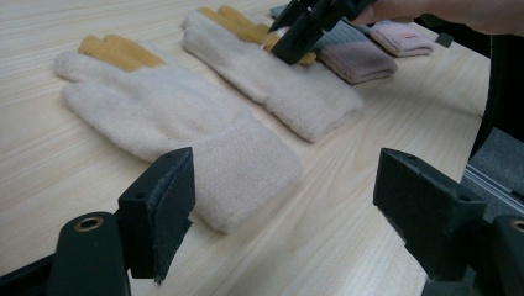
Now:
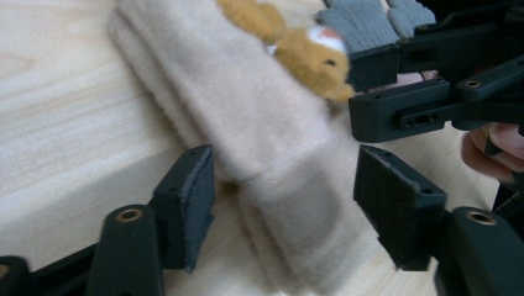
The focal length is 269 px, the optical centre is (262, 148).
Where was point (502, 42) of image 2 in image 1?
out of view
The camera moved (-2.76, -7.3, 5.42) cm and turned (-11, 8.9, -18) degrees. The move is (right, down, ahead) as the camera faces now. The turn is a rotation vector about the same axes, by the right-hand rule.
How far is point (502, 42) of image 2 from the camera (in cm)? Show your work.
Same point in image 1: out of view, so can't triangulate
Depth ~ 14.2 cm
